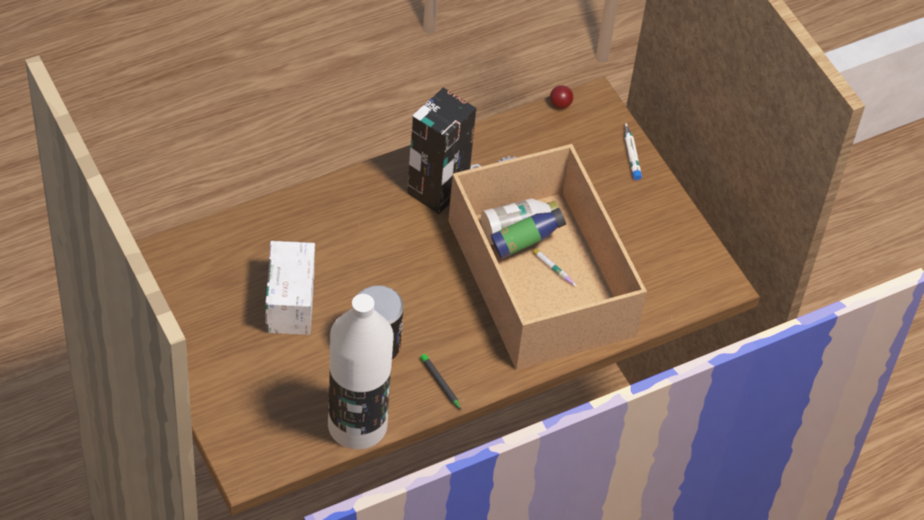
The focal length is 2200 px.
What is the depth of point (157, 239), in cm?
344.5
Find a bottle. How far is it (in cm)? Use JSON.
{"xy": [527, 232], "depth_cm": 340.7}
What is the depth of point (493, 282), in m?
3.341
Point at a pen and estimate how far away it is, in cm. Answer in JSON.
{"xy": [552, 266], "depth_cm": 344.7}
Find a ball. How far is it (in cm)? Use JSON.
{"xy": [561, 97], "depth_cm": 362.6}
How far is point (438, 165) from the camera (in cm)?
341.7
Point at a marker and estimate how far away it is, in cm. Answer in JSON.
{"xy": [632, 154], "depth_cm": 359.0}
